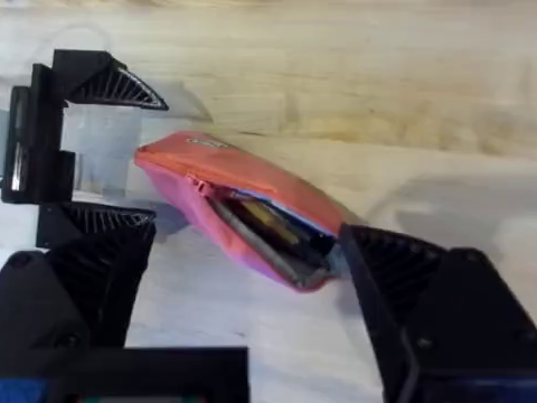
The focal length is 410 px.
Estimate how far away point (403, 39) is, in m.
0.393
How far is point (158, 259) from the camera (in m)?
0.465
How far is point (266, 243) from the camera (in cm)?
35.8
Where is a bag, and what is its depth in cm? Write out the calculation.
Pixel: (272, 219)
Opposite edges: (135, 153), (329, 250)
Span in the image = √((329 − 135)² + (250 − 153)²) = 217 px
True span ≈ 19.8 cm
Depth = focal length × true span / span in the image = 410 × 19.8 / 217 = 37.4 cm
